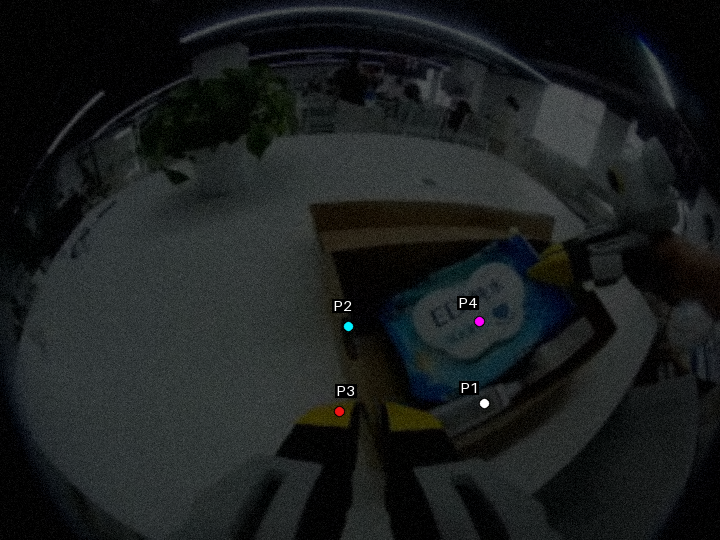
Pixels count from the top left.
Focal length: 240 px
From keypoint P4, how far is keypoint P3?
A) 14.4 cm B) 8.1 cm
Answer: A)
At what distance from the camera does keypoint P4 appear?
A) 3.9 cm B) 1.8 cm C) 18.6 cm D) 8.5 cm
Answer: C)
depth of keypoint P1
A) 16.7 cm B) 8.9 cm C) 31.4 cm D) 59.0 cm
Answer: A)
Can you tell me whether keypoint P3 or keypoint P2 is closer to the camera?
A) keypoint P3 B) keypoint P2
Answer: A)
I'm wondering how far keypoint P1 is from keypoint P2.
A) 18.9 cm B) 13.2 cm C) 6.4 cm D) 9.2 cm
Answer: B)
